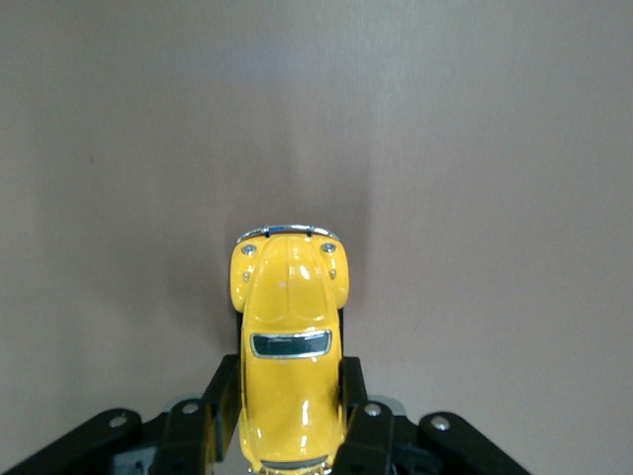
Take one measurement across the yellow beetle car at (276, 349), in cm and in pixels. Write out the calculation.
Real span ≈ 3.5 cm
Edge pixels: (240, 349), (341, 349)
Span in pixels = 341 - 240 = 101 px
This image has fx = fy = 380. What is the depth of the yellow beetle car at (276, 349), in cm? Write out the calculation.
Depth = focal length * real span / span in pixels = 380 * 3.5 / 101 = 13.2 cm
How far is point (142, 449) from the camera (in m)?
0.105
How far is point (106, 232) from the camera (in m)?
0.153
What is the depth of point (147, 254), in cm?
15.6
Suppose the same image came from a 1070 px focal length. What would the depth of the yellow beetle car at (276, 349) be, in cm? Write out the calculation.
Depth = focal length * real span / span in pixels = 1070 * 3.5 / 101 = 37.1 cm
